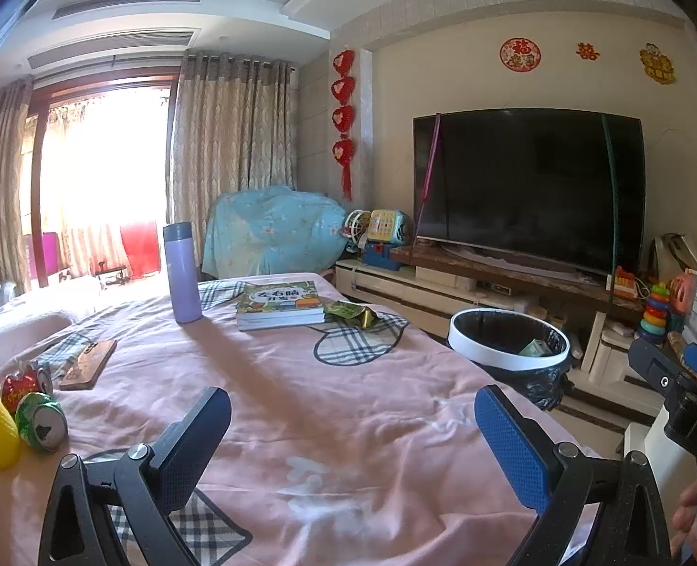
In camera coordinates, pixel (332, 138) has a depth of 2.10 m.
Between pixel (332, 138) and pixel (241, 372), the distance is 2.14 m.
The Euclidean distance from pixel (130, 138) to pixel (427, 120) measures 2.96 m.
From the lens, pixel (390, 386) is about 0.34 m away.
